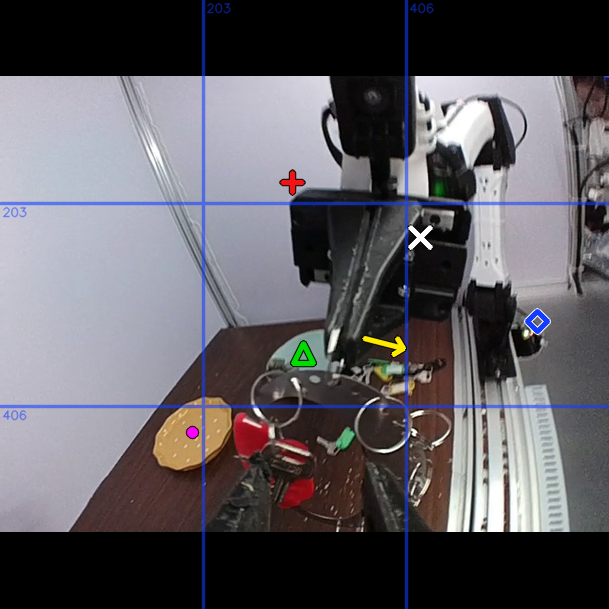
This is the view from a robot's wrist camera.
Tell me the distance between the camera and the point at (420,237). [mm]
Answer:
147 millimeters
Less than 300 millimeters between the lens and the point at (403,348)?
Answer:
no
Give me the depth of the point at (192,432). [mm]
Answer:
616 millimeters
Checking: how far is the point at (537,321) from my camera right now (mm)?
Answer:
562 millimeters
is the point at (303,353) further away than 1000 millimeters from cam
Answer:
no
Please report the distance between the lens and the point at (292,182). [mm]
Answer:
734 millimeters
